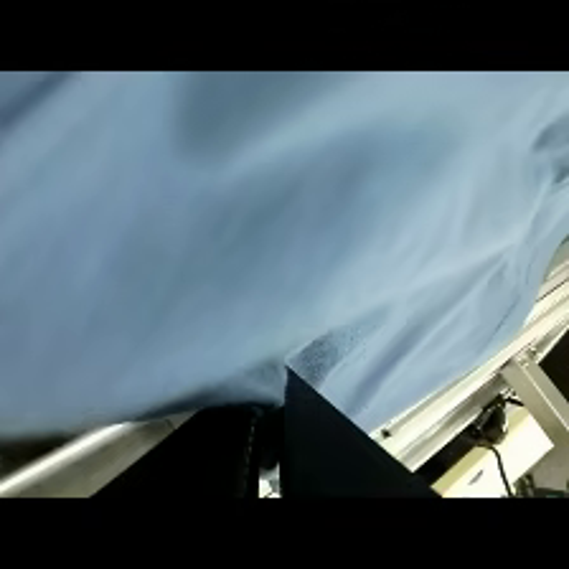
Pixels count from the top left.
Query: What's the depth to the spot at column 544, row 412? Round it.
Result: 41 centimetres
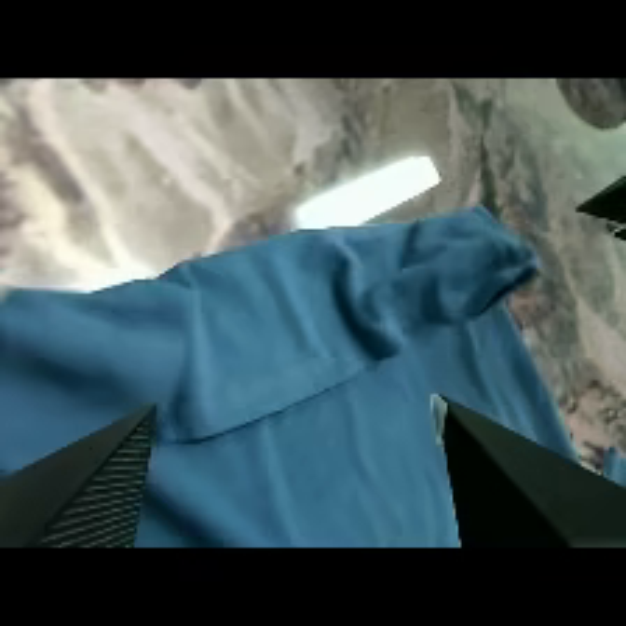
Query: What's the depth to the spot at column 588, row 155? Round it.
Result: 71 centimetres
